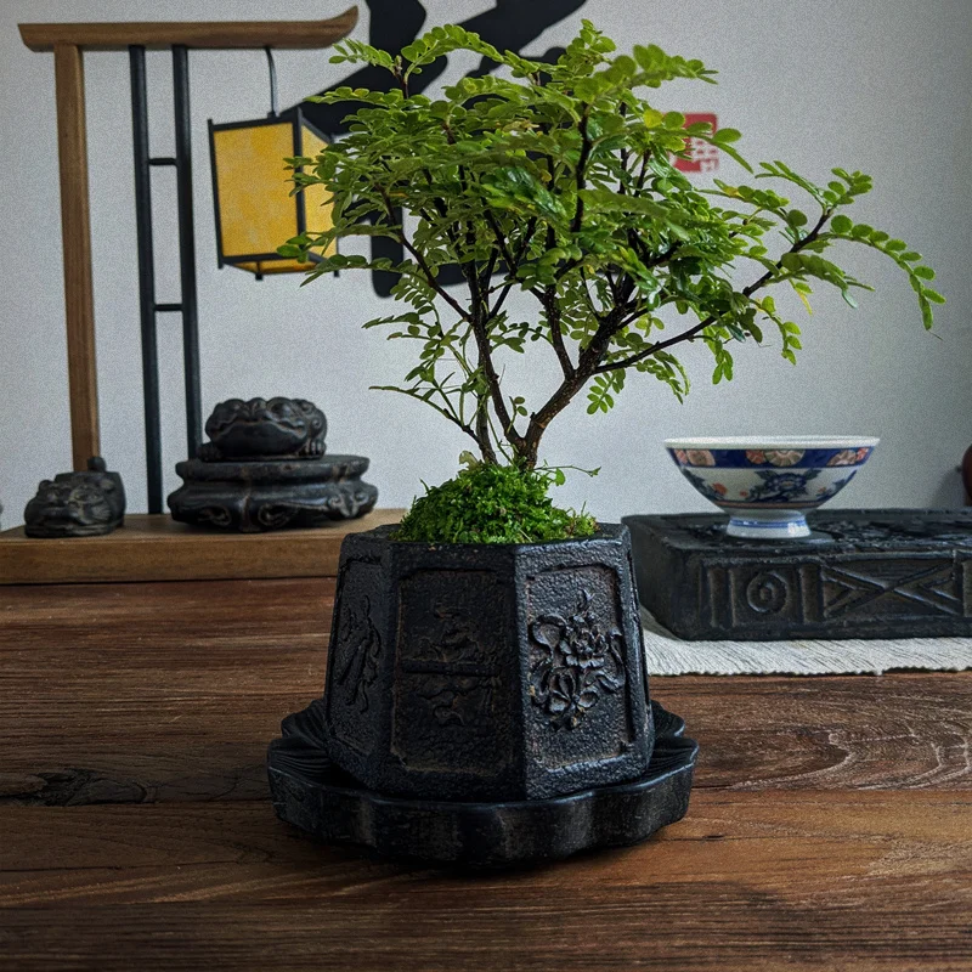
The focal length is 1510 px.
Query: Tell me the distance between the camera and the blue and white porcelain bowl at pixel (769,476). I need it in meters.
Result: approx. 0.891m
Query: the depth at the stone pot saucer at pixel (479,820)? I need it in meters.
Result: approx. 0.522m
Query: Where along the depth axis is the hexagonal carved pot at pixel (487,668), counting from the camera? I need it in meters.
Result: approx. 0.537m
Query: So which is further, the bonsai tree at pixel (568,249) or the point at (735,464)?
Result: the point at (735,464)
